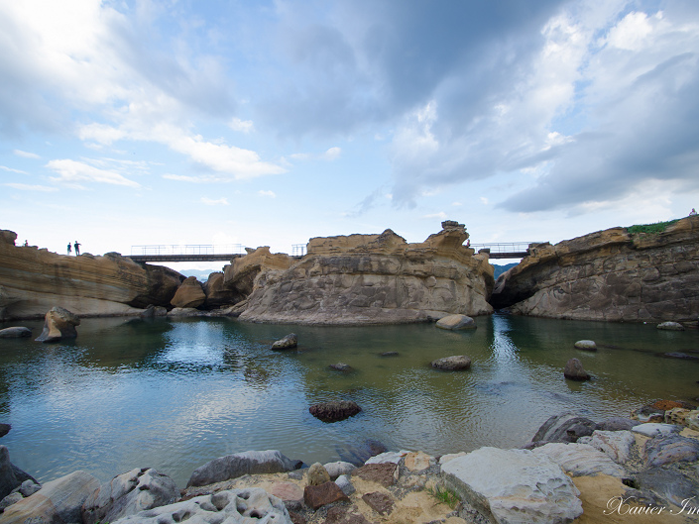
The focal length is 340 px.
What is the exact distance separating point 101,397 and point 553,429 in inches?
459

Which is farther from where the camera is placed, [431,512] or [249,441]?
[249,441]

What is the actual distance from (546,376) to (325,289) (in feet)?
65.0

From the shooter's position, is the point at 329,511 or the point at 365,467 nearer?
the point at 329,511

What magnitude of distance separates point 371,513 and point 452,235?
28501 millimetres

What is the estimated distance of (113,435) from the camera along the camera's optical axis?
24.0 feet

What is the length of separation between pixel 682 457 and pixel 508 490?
2.81m

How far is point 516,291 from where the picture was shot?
38.5 m

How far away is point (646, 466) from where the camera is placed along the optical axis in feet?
15.2

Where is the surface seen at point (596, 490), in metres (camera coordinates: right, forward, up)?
(2.67, 3.85, -2.50)

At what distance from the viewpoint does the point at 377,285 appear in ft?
96.9

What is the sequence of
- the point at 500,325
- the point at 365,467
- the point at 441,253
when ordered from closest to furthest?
1. the point at 365,467
2. the point at 500,325
3. the point at 441,253

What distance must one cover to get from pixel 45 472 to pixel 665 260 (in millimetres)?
35186

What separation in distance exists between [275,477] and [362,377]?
21.6 ft

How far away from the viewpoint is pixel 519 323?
27.9 m

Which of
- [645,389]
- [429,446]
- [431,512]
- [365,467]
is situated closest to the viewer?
[431,512]

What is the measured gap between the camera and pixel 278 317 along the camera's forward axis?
28.6 m

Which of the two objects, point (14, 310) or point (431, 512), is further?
point (14, 310)

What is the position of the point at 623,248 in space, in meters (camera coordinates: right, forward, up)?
(21.50, 28.02, 1.05)

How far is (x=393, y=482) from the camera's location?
4477mm

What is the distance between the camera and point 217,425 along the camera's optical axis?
7.83m

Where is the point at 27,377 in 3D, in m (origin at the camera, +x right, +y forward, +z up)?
(-11.43, 11.65, -4.13)

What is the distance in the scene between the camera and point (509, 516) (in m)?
3.11
